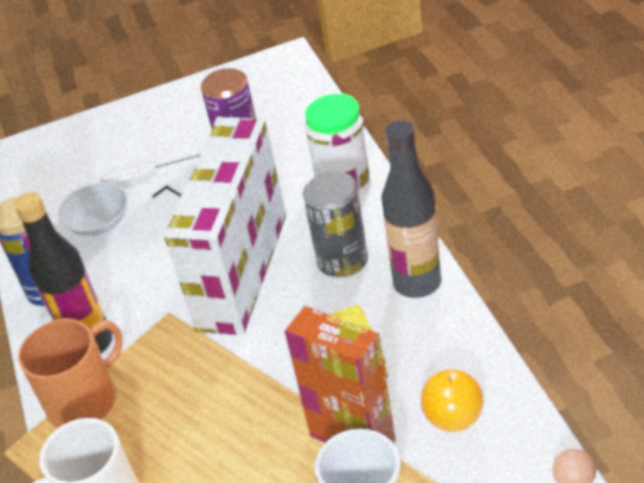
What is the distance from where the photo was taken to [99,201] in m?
1.498

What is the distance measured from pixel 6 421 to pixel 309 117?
1294 millimetres

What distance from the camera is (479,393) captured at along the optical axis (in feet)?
3.702

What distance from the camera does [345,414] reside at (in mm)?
1095

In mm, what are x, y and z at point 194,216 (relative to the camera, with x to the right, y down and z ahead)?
(-142, -28, 1211)

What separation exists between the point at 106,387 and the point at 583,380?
1.246m

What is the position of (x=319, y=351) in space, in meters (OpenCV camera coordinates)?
(-0.003, 0.105, 1.042)

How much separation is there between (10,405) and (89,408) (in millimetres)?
1240

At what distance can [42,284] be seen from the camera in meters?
1.215

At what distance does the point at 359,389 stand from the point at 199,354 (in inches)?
11.57

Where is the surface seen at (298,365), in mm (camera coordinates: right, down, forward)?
(-24, 123, 1082)

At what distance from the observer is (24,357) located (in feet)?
3.936

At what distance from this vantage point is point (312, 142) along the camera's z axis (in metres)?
1.374

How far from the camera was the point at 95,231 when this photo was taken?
4.688ft

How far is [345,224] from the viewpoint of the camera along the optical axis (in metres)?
1.278

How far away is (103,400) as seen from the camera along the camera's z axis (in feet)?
4.000
